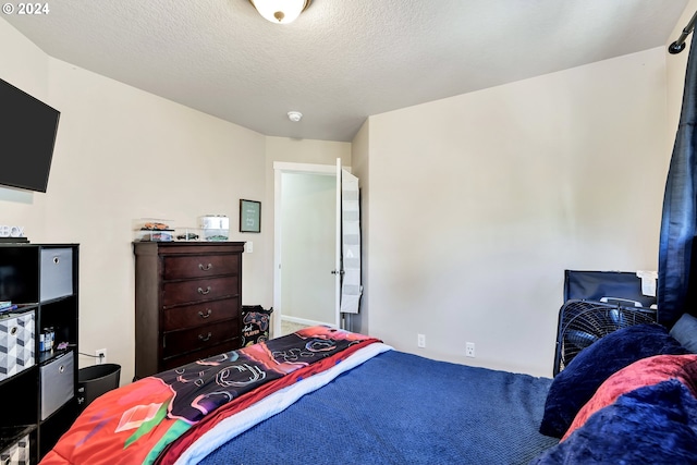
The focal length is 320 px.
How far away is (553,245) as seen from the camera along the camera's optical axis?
7.68 ft

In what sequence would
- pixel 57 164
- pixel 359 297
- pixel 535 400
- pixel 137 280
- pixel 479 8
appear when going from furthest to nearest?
pixel 359 297, pixel 137 280, pixel 57 164, pixel 479 8, pixel 535 400

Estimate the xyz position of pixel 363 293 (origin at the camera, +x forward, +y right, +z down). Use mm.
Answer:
(3205, 148, 615)

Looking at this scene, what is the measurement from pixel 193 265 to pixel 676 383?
2663 millimetres

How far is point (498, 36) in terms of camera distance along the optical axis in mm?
1929

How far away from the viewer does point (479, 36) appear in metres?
1.93

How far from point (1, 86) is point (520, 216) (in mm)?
3204

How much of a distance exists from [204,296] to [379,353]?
1591 millimetres

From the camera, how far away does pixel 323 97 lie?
2.73 m

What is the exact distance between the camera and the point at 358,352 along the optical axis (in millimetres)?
1674

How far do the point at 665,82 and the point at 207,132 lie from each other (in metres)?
3.57

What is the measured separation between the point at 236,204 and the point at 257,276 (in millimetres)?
818

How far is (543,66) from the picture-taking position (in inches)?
89.3

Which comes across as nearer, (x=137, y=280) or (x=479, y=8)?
(x=479, y=8)

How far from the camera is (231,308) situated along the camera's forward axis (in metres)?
2.77

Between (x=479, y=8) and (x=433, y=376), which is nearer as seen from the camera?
(x=433, y=376)

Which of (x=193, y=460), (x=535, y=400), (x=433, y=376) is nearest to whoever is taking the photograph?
(x=193, y=460)

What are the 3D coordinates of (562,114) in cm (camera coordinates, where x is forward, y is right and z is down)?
(233, 157, -86)

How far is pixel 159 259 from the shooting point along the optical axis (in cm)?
232

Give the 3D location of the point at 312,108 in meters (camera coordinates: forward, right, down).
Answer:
(2.94, -0.34, -1.15)

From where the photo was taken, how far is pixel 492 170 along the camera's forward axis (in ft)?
8.44

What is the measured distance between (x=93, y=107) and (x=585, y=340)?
3.50m

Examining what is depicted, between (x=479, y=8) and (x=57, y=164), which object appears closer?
(x=479, y=8)
